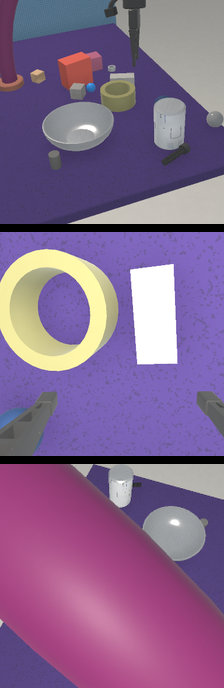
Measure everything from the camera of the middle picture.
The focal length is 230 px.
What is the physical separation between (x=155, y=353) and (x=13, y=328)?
128 millimetres

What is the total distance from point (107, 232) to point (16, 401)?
0.22 m

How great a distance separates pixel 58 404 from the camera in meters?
0.27

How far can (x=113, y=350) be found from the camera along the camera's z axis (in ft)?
0.80

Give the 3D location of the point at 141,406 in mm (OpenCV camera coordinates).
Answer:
(31, 67, 249)

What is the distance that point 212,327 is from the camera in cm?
21.7

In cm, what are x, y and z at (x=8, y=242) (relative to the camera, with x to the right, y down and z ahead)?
(-10.9, -10.8, 24.4)

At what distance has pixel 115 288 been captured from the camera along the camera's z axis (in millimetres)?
229

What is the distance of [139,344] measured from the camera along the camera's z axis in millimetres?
191

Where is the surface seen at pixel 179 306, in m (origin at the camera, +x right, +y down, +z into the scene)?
(0.063, -0.035, 0.219)

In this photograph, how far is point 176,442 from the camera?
24.9 cm

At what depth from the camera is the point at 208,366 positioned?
22.5cm

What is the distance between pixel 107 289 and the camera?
0.20 metres

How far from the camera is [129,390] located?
0.815 ft

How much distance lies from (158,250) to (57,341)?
0.14 meters

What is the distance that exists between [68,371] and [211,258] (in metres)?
0.18

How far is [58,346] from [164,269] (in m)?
0.13
